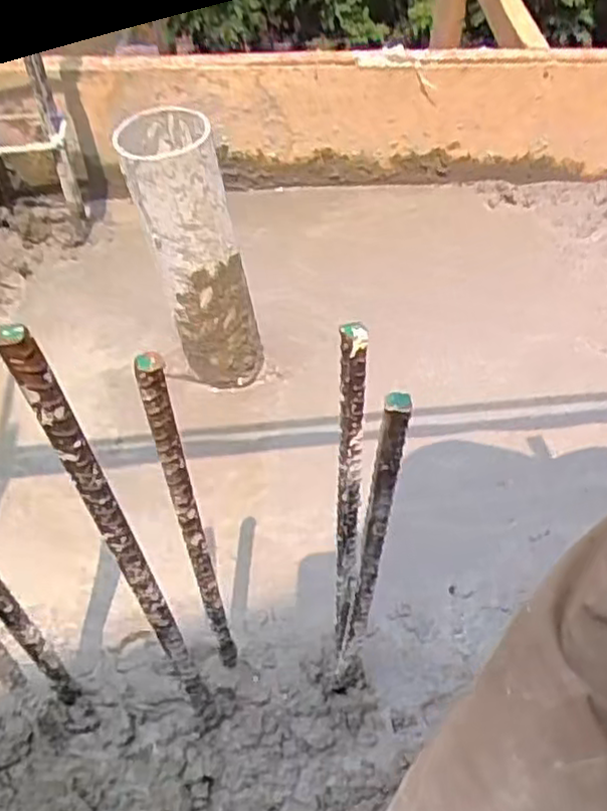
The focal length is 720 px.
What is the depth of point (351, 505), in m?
0.39
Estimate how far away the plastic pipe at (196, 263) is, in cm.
65.1
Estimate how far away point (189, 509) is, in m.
0.38
